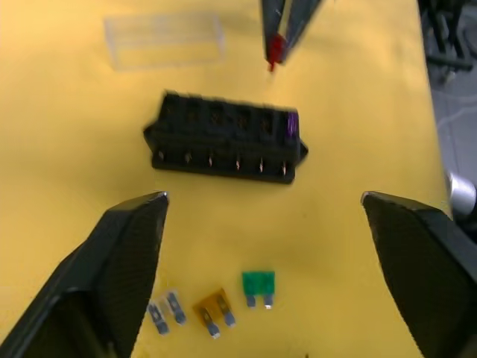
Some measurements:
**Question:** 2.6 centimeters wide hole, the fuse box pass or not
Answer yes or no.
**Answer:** no

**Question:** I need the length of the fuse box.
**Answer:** Estimated 10.7 centimeters.

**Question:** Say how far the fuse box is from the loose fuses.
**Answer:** roughly 9.3 centimeters

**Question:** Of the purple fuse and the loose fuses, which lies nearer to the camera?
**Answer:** The loose fuses sits closer.

